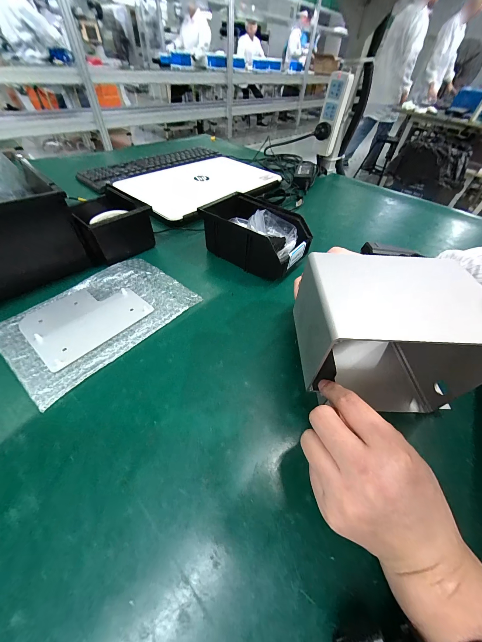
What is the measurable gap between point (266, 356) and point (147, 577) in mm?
213

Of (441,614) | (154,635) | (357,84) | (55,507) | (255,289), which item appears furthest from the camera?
(357,84)

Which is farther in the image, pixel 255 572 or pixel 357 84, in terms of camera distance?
pixel 357 84

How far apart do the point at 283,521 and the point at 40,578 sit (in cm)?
18.1

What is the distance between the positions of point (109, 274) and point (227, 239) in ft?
0.64

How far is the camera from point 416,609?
5.43 inches

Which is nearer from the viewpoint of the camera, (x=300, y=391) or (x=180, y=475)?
(x=180, y=475)

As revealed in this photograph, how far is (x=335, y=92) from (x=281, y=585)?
0.93 metres

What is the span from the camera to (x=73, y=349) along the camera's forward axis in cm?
28.8

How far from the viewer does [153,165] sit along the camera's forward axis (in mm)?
659

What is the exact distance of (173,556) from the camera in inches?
7.05

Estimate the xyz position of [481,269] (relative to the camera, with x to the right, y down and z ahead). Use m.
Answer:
(0.298, -0.065, 0.285)

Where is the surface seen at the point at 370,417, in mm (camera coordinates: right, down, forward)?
(88, 66, 159)

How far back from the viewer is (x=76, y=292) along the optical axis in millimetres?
350

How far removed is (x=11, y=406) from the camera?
246 mm

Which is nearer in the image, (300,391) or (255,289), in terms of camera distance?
(300,391)

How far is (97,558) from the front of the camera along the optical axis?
0.18m

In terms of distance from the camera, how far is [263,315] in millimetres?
344

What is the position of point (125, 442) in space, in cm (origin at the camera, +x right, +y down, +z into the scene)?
(-11.2, 11.7, 23.0)

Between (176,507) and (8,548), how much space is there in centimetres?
12.3

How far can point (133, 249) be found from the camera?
408 millimetres

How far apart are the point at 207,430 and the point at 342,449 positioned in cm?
13.5

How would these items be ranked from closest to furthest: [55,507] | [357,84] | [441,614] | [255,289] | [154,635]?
1. [441,614]
2. [154,635]
3. [55,507]
4. [255,289]
5. [357,84]
